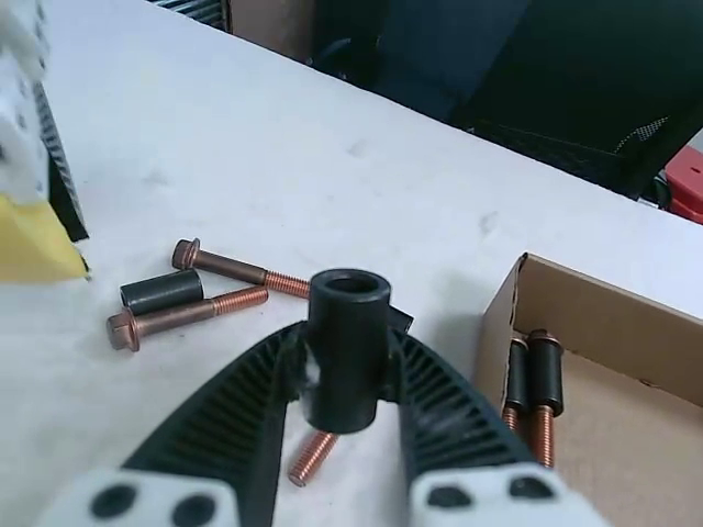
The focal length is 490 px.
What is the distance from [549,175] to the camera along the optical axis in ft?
1.37

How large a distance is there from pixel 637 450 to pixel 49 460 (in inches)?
10.20

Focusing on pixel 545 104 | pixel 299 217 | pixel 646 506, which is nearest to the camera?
pixel 646 506

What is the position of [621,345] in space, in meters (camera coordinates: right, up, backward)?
(0.137, -0.043, -0.262)

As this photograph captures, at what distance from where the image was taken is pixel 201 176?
0.31 meters

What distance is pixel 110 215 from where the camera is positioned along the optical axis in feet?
0.89

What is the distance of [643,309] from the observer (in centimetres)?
24.6

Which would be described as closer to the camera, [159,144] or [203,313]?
[203,313]

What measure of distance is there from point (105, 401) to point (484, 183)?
29.4 cm

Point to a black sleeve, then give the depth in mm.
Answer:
[349, 318], 116 mm

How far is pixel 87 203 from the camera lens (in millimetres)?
273

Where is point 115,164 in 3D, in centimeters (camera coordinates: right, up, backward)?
(-14.8, 6.0, -30.1)

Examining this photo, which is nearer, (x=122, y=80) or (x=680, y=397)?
(x=680, y=397)

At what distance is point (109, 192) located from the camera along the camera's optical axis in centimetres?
28.2

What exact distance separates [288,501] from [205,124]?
0.26 meters

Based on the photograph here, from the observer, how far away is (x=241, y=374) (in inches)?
4.30

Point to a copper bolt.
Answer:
(313,457)

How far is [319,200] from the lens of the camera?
1.055 feet

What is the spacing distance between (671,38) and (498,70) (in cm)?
18.1
